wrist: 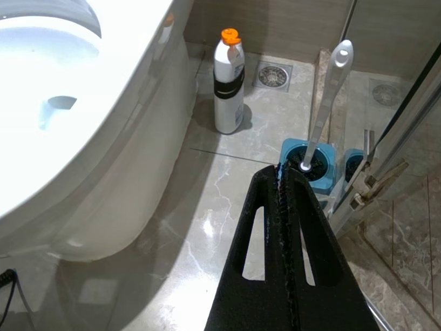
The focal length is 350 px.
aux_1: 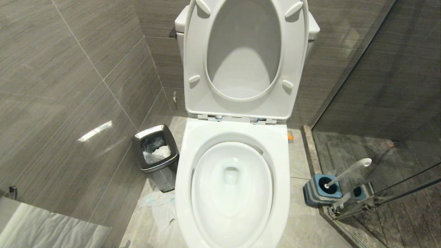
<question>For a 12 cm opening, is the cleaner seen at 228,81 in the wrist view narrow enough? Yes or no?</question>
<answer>Yes.</answer>
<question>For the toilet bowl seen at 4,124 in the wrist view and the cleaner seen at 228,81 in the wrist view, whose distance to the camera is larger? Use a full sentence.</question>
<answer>Between the cleaner seen at 228,81 in the wrist view and the toilet bowl seen at 4,124 in the wrist view, the one that lies farther from the camera is the cleaner.</answer>
